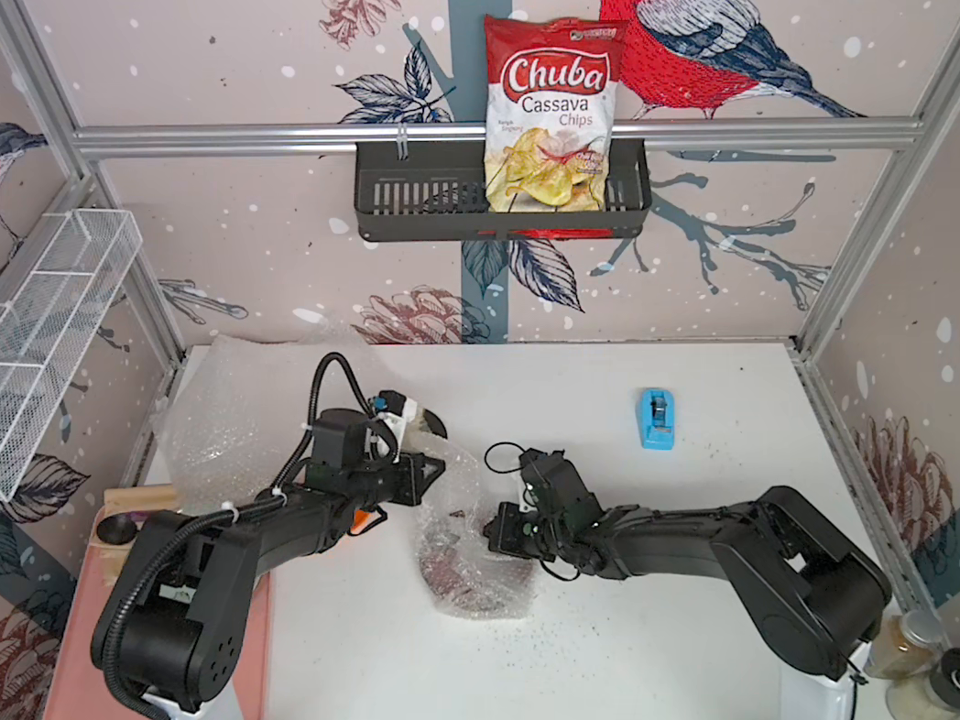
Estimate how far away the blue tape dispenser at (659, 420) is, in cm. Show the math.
Real size ~ 11.2 cm
Edge pixels: (659, 387), (659, 454)
Size in pixels = 454 - 387 = 67 px
Focal length ~ 670 px
Depth = focal length * real size / size in pixels = 670 * 11.2 / 67 = 112.0 cm
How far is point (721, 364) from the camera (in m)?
1.200
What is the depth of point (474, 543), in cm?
91.7
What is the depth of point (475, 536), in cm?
94.2
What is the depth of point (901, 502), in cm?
103.1
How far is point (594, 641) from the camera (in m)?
0.887
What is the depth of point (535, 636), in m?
0.889
